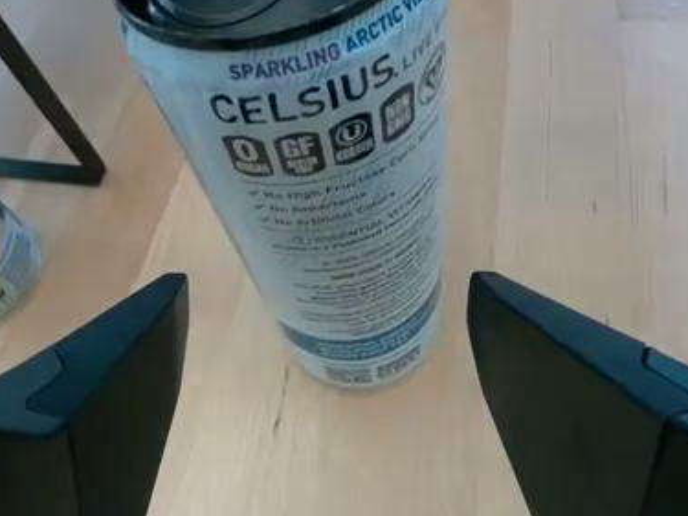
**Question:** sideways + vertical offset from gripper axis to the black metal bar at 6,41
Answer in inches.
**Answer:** Move the gripper 4.2 in left and 1.3 in up.

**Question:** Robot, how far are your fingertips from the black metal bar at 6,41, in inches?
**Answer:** About 6.6 in straight-line.

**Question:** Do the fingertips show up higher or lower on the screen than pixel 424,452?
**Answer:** The fingertips are higher in the image.

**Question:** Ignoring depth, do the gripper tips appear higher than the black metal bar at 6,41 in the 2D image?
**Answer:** No.

